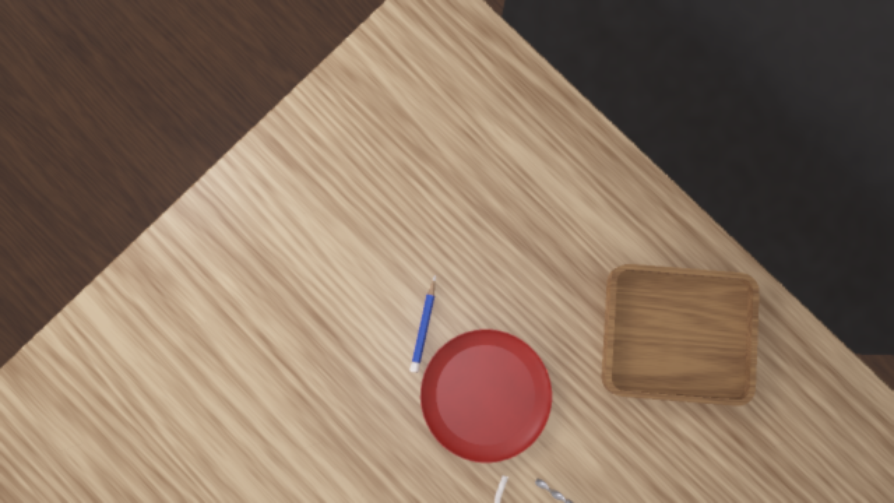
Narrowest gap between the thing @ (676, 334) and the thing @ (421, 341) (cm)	19.6
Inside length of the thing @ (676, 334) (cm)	15.4
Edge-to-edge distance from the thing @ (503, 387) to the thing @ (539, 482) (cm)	3.6
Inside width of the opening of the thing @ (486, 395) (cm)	14.6
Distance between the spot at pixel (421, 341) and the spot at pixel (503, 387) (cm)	10.7
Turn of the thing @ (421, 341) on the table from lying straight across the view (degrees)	78
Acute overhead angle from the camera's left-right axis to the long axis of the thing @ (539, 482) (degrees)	35
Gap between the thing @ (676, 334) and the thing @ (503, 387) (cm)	6.0
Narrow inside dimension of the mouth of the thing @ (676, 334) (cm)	13.5
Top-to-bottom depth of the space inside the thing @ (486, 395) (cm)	1.2
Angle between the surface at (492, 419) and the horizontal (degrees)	0
